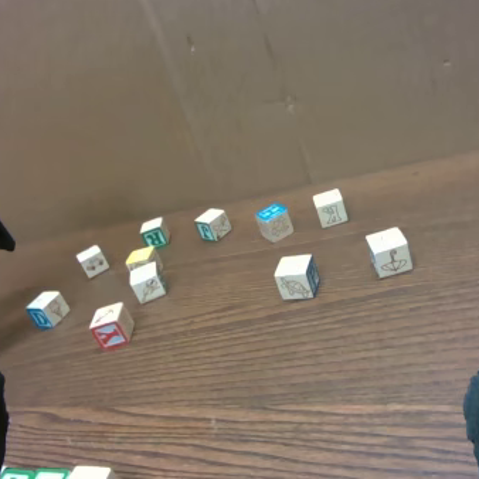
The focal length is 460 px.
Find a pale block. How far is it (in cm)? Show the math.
Position in the image: (387, 244)
Edge pixels: (383, 232), (395, 274)
Apparent size = √((395 - 383)² + (274 - 232)²) = 44 px
Physical size ≈ 3.8 cm
Distance from the camera = focal length × physical size / apparent size = 460 × 3.8 / 44 = 39.7 cm
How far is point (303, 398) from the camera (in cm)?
32.0
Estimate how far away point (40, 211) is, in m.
0.83
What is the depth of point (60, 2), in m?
0.61
